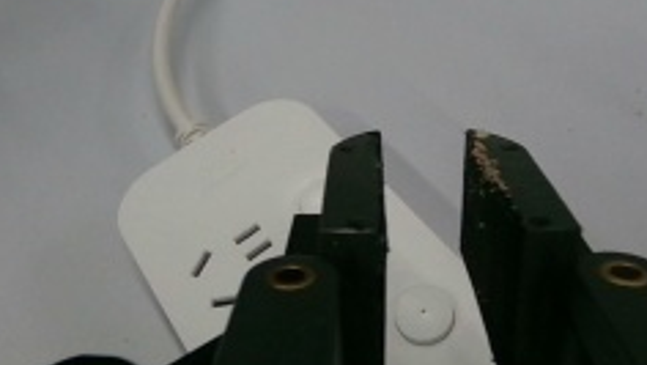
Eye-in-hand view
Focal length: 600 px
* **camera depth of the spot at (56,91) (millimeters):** 258
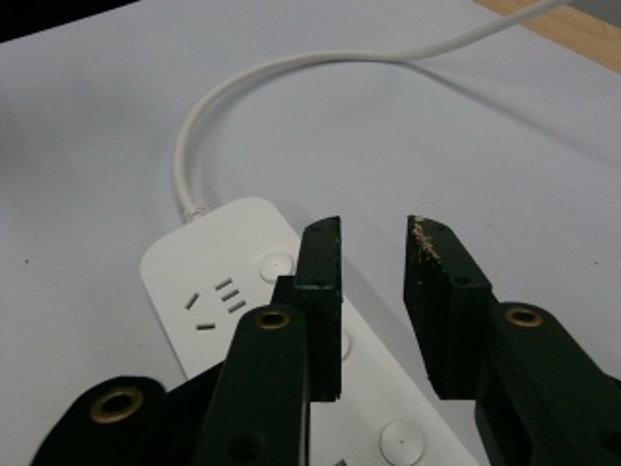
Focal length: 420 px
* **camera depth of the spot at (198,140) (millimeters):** 284
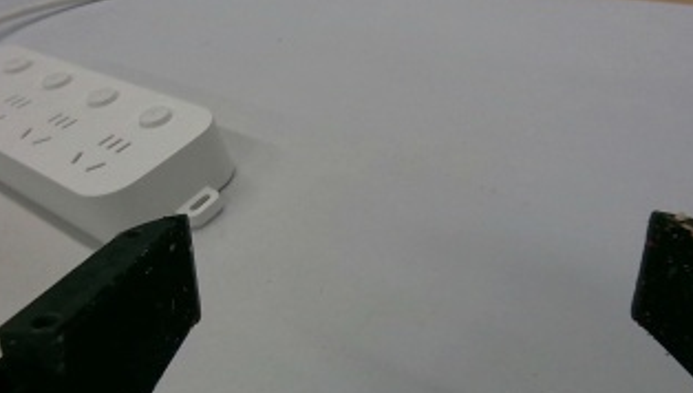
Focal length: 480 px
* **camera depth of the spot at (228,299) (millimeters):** 179
